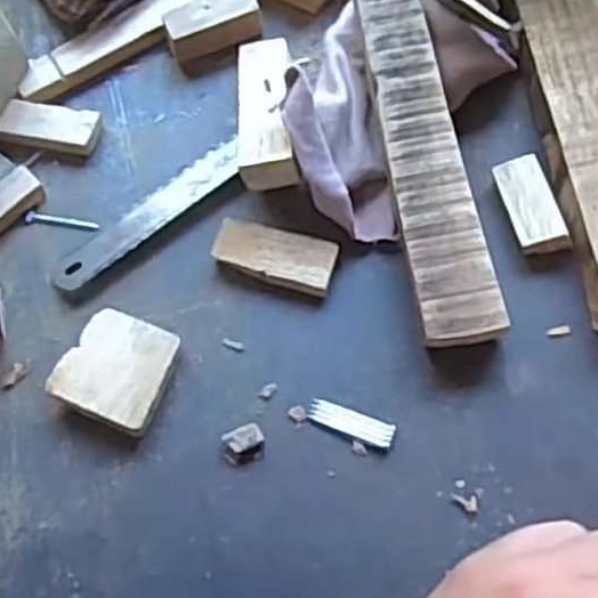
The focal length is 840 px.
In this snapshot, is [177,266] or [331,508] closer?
[331,508]

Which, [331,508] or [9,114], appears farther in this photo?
[9,114]

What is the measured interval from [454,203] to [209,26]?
5.20 inches

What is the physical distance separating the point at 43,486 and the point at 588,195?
222 mm

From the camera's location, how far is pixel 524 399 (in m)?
0.307

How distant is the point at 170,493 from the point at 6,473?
0.061m

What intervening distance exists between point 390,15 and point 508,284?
112 millimetres

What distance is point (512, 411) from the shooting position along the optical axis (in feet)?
1.002

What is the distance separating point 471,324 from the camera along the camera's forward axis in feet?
0.972

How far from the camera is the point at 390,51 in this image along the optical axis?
1.047 ft

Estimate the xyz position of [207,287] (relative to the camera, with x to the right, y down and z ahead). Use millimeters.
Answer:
(-36, -5, 326)

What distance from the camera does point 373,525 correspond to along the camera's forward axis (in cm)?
29.3

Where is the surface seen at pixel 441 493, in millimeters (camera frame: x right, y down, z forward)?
(47, 64, 296)

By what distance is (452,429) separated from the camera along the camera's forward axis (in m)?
0.304

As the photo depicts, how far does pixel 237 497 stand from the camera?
298 mm

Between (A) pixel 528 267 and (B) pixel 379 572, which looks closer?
(B) pixel 379 572

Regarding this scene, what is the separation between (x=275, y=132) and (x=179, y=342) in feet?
0.285

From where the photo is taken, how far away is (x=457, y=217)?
0.304 metres

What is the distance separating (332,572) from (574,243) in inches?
5.73

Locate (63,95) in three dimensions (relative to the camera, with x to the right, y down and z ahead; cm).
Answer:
(-10.3, -8.9, 35.7)

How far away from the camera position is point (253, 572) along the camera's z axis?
28.9 cm
